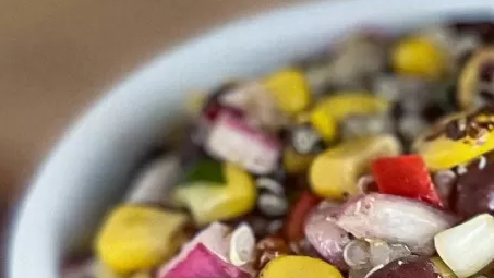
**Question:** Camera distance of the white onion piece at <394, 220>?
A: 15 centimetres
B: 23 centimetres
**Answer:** B

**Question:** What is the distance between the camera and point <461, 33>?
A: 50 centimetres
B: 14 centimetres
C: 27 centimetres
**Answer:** C

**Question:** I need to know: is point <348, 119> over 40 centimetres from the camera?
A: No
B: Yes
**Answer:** A

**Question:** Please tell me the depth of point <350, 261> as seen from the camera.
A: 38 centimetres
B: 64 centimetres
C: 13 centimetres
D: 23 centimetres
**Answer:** D

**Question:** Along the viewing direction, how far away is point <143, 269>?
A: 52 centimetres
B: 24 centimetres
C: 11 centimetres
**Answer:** B

